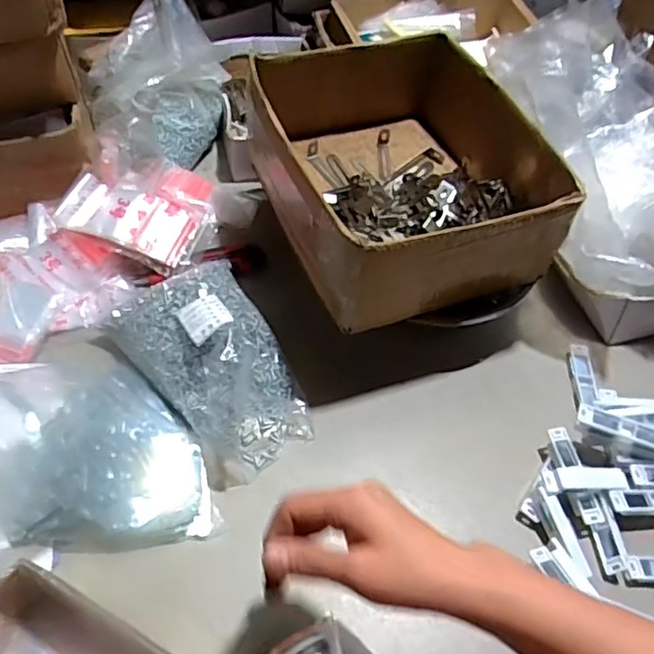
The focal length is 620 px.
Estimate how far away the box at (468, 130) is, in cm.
66.1
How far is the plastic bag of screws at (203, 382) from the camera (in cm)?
63.0
